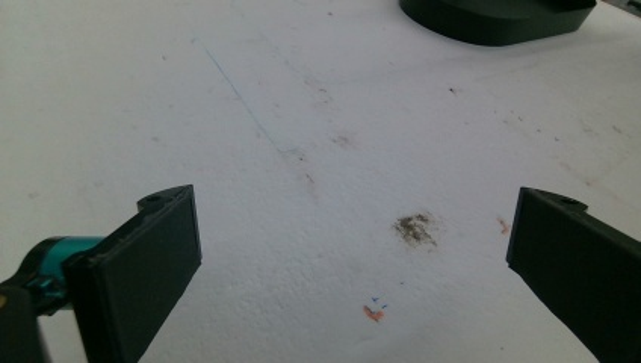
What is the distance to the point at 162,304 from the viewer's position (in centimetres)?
7.4

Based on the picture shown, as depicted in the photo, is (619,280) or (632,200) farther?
(632,200)

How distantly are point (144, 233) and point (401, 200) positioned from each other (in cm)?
14.5

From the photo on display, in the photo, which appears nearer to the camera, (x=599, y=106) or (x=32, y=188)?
(x=32, y=188)

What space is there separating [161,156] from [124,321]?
13.5 cm

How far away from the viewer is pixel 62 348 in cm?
10.7

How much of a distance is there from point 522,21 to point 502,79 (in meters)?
0.089

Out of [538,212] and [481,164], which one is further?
[481,164]

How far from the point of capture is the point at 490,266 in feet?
0.545

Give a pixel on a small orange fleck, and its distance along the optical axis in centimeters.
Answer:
(372, 312), 14.1 centimeters

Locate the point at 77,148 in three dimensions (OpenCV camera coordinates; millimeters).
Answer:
(-129, -17, 174)

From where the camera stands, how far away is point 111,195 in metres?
0.158

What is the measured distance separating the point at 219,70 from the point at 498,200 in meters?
0.210

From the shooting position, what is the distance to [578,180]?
0.223 metres

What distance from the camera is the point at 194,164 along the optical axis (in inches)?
7.07

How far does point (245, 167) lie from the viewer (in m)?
0.184

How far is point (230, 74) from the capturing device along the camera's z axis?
0.789ft

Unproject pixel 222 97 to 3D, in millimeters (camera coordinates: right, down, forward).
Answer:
(-65, -56, 221)
